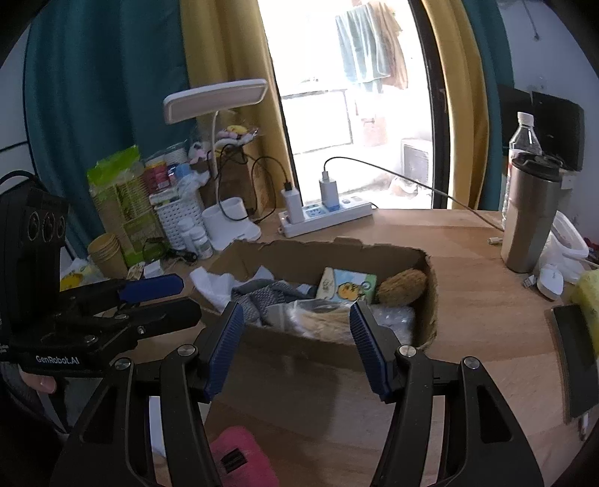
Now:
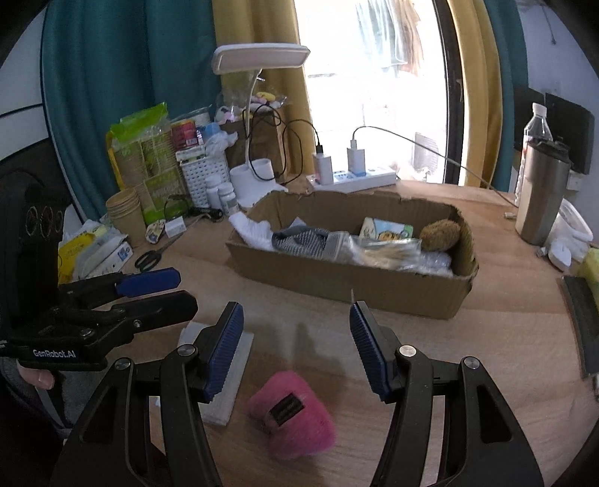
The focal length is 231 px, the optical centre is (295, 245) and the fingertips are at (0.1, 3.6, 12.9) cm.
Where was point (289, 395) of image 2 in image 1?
[235, 449]
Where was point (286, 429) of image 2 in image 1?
[232, 477]
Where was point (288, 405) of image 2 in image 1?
[234, 458]
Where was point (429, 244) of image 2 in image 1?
[387, 301]
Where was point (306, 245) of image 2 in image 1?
[261, 303]
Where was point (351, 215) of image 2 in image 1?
[312, 264]
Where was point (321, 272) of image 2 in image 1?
[268, 336]
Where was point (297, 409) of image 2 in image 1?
[241, 462]
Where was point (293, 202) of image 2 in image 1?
[255, 252]
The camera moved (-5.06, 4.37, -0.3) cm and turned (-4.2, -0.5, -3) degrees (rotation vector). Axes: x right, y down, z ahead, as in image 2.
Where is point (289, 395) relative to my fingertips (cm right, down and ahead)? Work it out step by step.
Same point in image 1: (235, 449)
Lens distortion: too large to triangulate
Depth by eye: about 14.0 cm
Right of the camera: about -0.5 cm
Down from the camera: about 10.7 cm
Offset = (right, down, depth) - fingertips = (-0.5, 10.7, 14.0) - (0.1, 3.6, 12.9) = (-0.6, 7.1, 1.1) cm
Between the fingers? no
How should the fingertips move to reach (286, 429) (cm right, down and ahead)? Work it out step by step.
Same point in image 1: (232, 477)
Lens distortion: too large to triangulate
Depth by eye: about 12.0 cm
Right of the camera: about -0.6 cm
Down from the camera: about 12.5 cm
Offset = (right, down, depth) - fingertips = (-0.6, 12.5, 12.0) - (0.1, 3.6, 12.9) = (-0.7, 8.9, -0.9) cm
Between the fingers? no
